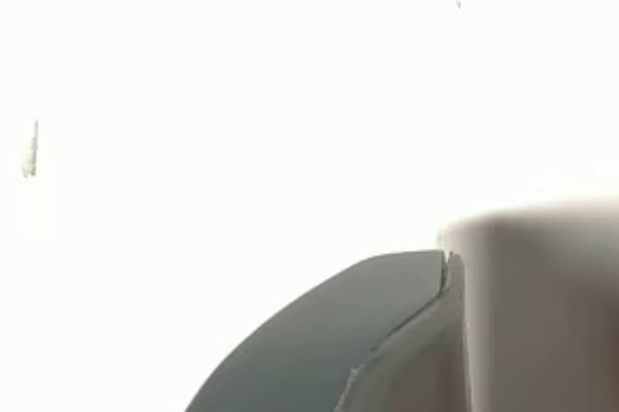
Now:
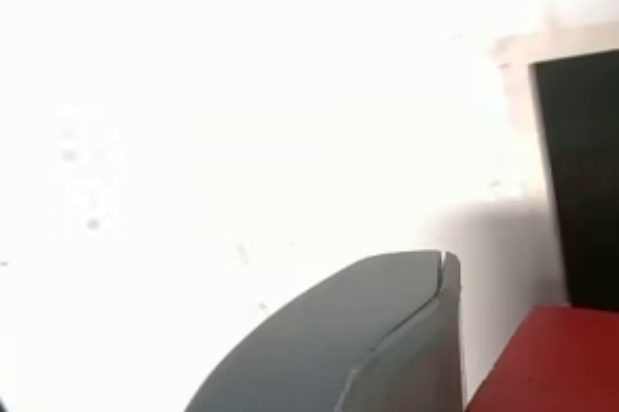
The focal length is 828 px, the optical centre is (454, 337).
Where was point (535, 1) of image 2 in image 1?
out of view
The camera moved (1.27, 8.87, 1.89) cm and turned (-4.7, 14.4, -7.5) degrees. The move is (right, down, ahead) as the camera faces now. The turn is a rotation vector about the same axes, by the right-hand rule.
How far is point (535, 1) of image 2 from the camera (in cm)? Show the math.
Same point in image 1: out of view, so can't triangulate
Depth: about 15.4 cm
